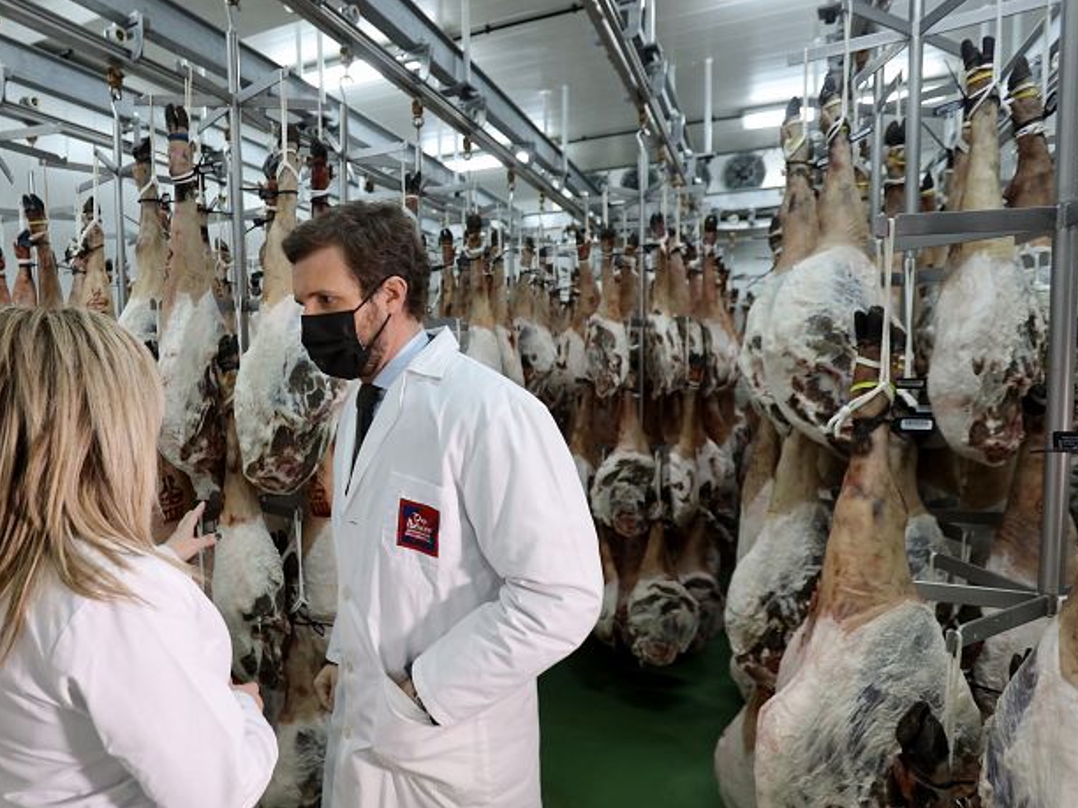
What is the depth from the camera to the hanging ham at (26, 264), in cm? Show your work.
Edges: (24, 230), (24, 306)
True span across the line of sight ≈ 33.7 cm
Span in pixels = 306 - 230 = 76 px
Focal length ≈ 830 px
Depth = focal length * true span / span in pixels = 830 * 33.7 / 76 = 368.0 cm
